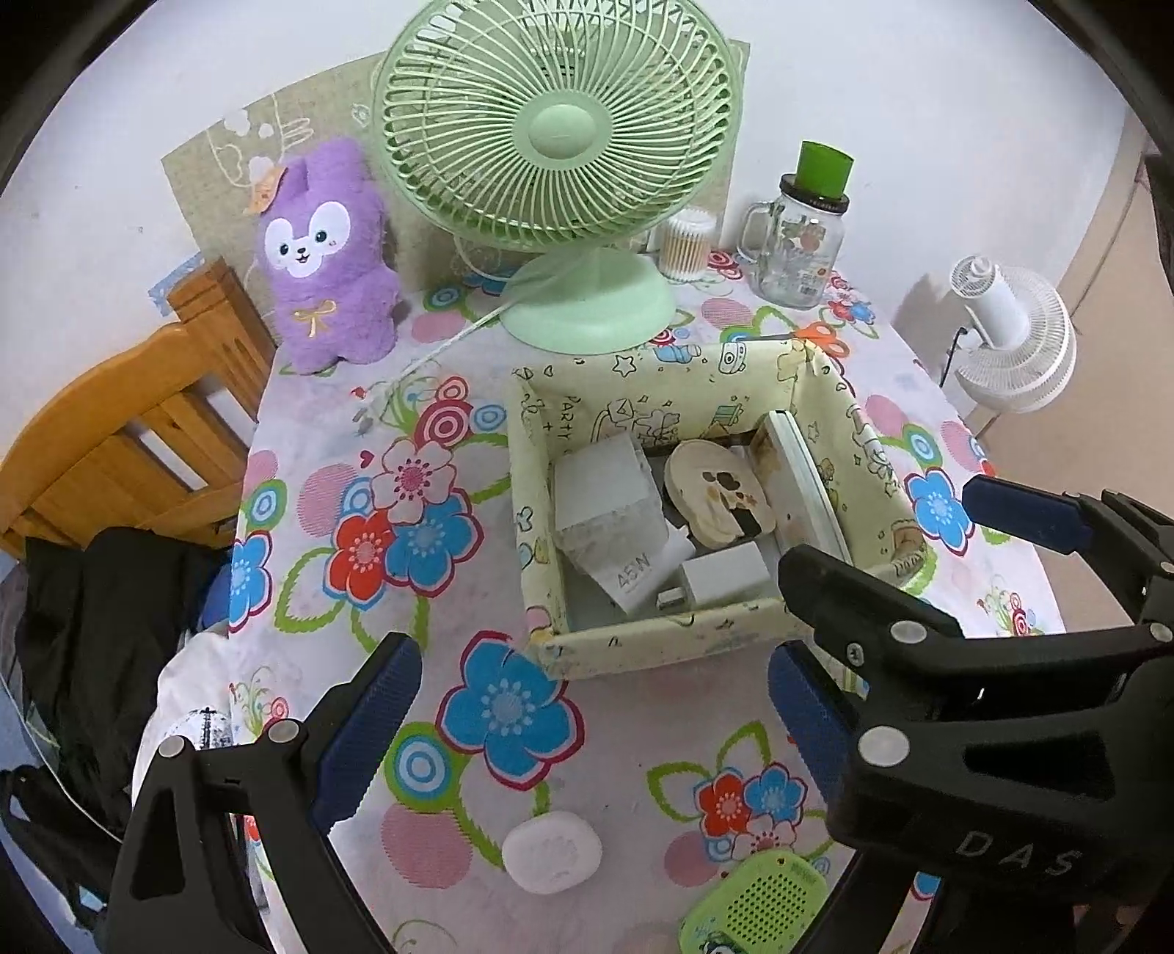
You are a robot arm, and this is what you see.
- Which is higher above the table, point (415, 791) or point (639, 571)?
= point (639, 571)
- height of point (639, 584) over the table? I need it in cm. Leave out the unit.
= 3.6
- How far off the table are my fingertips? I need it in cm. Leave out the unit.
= 13.8
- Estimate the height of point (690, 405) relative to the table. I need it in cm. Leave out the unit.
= 5.9
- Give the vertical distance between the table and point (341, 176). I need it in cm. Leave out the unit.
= 17.7
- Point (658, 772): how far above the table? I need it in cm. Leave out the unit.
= 0.0
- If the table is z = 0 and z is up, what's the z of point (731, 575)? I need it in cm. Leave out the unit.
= 4.7
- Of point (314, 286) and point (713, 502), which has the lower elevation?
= point (713, 502)
